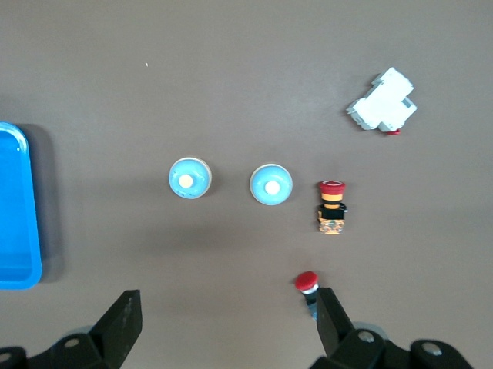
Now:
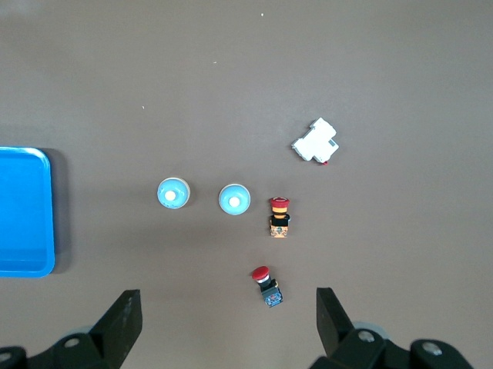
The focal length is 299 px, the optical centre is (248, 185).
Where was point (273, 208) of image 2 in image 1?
[323, 195]
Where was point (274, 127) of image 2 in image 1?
[324, 86]
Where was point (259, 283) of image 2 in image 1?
[305, 294]
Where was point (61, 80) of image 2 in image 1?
[37, 31]
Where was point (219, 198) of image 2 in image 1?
[251, 184]
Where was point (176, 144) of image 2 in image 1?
[192, 113]
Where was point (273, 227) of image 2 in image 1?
[323, 221]
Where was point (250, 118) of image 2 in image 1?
[291, 74]
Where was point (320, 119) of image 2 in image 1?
[391, 70]
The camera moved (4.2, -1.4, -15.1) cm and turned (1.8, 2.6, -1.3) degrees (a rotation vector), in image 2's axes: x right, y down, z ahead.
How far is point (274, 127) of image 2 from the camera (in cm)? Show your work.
In image 1: (324, 86)
Lens distortion: small
Corrected for the turn = (324, 86) rotated by (-1.8, -2.6, 1.3) degrees = (311, 99)
Shift in x = 311 - 274 = 37 px
Pixels from centre = 311 - 248 = 63 px
Depth = (focal length · move right - pixels from centre · move ahead) / shift = (299 · 4.2 - 63 · (-15.1)) / 37 = (1255.8 - (-951.3)) / 37 = 2207.1 / 37 = 59.7 cm
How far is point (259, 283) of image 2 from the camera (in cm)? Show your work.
In image 1: (305, 294)
Lens distortion: small
Corrected for the turn = (305, 294) rotated by (-1.8, -2.6, 1.3) degrees = (289, 305)
Shift in x = 289 - 259 = 30 px
Pixels from centre = 289 - 248 = 41 px
Depth = (focal length · move right - pixels from centre · move ahead) / shift = (299 · 4.2 - 41 · (-15.1)) / 30 = (1255.8 - (-619.1)) / 30 = 1874.9 / 30 = 62.5 cm
